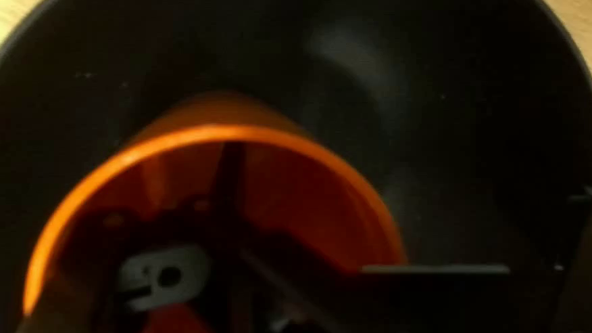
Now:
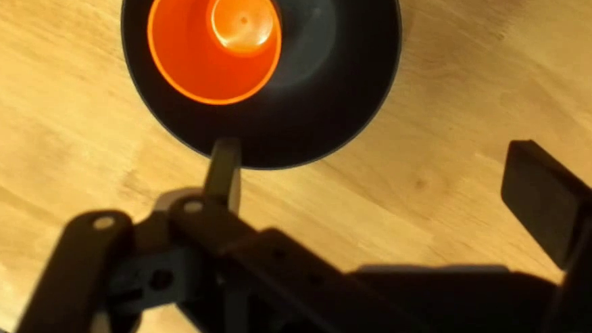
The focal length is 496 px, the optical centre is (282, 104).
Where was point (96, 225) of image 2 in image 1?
on the gripper
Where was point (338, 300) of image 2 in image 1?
on the gripper
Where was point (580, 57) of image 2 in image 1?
out of view
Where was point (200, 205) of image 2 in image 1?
on the gripper
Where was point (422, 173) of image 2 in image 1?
out of view
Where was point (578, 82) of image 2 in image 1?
out of view
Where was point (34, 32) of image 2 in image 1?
out of view
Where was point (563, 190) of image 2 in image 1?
on the gripper
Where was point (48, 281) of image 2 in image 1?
on the gripper
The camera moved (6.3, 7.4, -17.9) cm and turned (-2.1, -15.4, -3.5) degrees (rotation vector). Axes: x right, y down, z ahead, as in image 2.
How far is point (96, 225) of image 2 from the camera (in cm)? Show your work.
Same point in image 1: it moves with the camera, so can't triangulate
Estimated depth: about 10.4 cm
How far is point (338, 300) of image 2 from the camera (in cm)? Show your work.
Same point in image 1: it moves with the camera, so can't triangulate
Estimated depth: about 7.8 cm
